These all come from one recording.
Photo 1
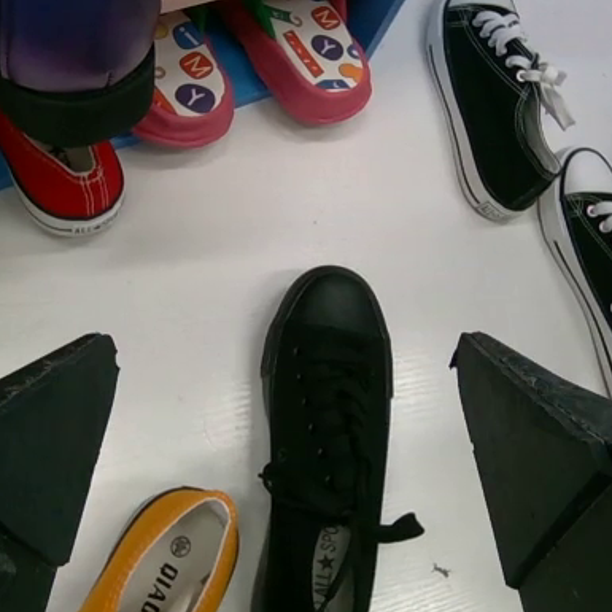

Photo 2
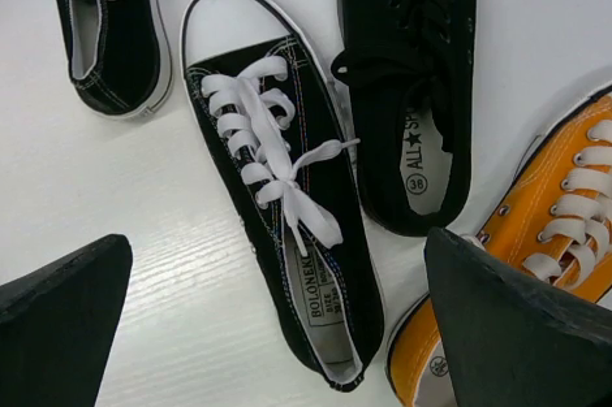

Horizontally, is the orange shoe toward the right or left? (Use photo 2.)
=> Right.
